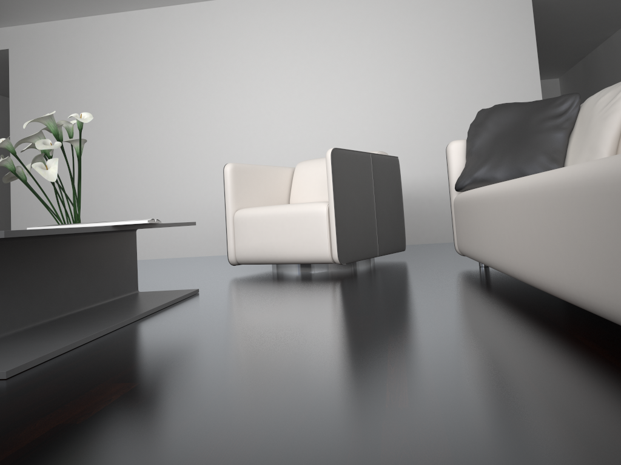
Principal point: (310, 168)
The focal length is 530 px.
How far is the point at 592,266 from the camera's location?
105 cm

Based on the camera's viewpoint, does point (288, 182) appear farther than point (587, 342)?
Yes

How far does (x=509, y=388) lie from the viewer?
0.88m

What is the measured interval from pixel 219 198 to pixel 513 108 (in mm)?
3142

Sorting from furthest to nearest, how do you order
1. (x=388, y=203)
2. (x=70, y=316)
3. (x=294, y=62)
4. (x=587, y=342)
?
(x=294, y=62) > (x=388, y=203) > (x=70, y=316) > (x=587, y=342)

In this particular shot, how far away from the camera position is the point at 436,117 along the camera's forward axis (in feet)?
15.9

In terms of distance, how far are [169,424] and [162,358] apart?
0.44m

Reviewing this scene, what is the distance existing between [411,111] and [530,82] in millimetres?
1074

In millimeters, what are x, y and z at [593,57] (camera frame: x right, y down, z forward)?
(3759, -1473, 7096)

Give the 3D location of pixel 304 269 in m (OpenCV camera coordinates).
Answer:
(-0.04, 0.57, 3.00)

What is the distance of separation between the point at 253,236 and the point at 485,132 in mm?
1369

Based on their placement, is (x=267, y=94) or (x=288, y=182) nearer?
(x=288, y=182)

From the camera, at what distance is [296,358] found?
115 cm

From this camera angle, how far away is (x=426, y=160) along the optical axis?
483cm

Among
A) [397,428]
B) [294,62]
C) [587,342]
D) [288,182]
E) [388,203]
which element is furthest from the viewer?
[294,62]

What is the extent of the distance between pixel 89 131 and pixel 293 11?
236 cm

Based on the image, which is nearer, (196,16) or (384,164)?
(384,164)

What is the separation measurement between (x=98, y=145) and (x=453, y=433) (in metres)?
5.20

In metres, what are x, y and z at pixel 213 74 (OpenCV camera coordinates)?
(-0.95, -0.92, 5.21)

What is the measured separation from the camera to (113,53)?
5.39 m

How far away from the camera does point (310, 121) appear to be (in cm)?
502

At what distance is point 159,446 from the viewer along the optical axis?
2.41 ft

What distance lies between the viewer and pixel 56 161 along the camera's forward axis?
212cm
